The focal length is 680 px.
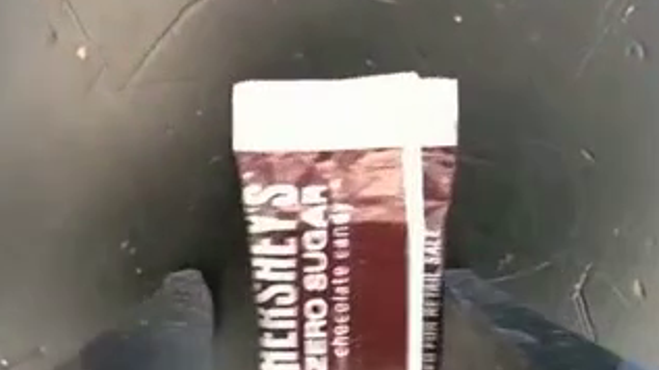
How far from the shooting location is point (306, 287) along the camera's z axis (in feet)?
0.29

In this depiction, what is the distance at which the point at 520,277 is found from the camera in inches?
4.20

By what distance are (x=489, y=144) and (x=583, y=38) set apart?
0.02 meters

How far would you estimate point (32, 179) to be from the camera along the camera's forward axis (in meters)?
0.10

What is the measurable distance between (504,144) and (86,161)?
0.06 m

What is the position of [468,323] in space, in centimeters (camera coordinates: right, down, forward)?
(1.7, 1.7, 8.7)

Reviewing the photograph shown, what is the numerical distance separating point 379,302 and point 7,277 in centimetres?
5.9

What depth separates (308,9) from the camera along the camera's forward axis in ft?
0.32

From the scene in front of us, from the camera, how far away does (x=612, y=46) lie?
0.10 meters

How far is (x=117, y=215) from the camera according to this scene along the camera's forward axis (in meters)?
0.10

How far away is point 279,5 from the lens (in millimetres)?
96

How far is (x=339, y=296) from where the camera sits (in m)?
0.09

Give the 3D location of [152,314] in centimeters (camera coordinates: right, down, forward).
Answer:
(-2.3, 1.7, 8.3)

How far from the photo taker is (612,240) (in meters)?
0.11

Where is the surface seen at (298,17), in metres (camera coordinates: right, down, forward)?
(-0.005, -0.024, 0.096)

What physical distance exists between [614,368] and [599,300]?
3.7cm

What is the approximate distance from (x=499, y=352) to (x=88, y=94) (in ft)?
0.22

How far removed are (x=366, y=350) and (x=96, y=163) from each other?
0.157 ft
